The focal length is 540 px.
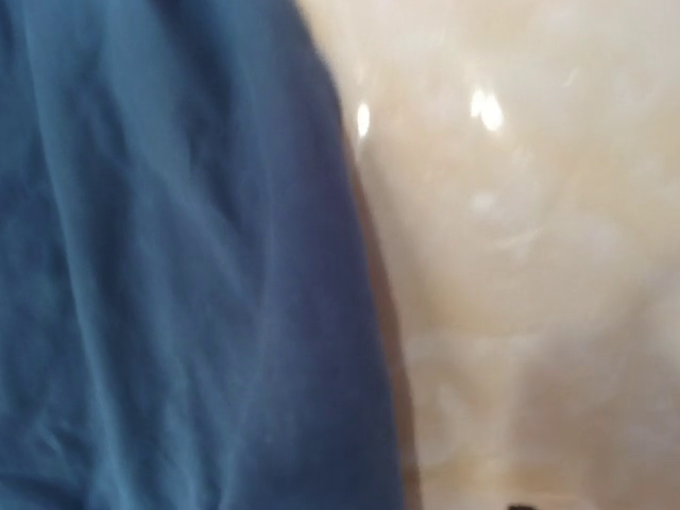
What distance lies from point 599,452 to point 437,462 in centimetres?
3.7

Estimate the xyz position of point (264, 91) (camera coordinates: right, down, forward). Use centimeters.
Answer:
(-2.0, -4.6, 14.8)

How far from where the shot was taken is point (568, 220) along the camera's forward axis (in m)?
0.112

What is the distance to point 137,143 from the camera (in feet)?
0.546

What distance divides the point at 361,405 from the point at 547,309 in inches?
1.97

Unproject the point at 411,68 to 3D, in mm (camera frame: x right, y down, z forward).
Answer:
(19, -45, 127)

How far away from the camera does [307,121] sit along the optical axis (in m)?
0.144

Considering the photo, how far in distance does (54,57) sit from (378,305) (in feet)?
0.482

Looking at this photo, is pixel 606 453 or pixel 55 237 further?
pixel 55 237

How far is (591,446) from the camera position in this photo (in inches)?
4.24

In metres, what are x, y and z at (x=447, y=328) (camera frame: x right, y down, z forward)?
(0.026, 0.017, 0.121)

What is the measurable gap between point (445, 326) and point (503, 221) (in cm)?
2.7

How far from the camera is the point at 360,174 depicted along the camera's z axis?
130mm

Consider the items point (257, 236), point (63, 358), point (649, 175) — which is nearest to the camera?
point (649, 175)

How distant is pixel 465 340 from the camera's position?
0.391 ft

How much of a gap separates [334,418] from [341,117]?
0.077 meters

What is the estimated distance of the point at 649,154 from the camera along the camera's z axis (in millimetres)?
106

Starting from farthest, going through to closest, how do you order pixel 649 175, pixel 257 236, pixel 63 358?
1. pixel 63 358
2. pixel 257 236
3. pixel 649 175

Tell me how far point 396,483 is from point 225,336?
62 millimetres

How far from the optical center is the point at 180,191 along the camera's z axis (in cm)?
15.7

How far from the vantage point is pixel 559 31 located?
11.5 centimetres

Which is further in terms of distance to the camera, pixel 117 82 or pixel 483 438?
pixel 117 82
